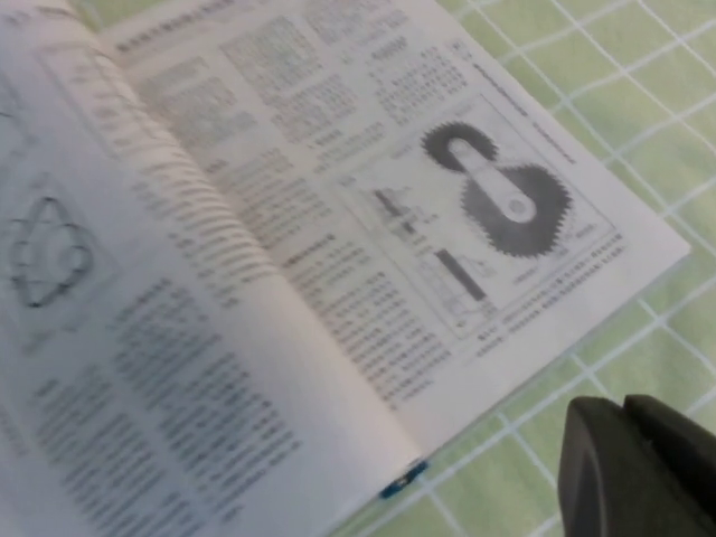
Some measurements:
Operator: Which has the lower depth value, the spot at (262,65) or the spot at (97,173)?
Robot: Of the two, the spot at (262,65) and the spot at (97,173), the one nearest the camera is the spot at (97,173).
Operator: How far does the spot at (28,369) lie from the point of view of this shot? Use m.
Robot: Looking through the camera, the spot at (28,369) is about 0.299 meters away.
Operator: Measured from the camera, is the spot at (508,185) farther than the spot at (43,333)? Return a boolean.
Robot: True
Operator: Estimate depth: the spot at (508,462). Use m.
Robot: The z-distance from the camera to the spot at (508,462) is 0.301 meters.
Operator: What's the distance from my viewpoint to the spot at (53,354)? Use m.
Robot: The spot at (53,354) appears at a camera distance of 0.296 meters.
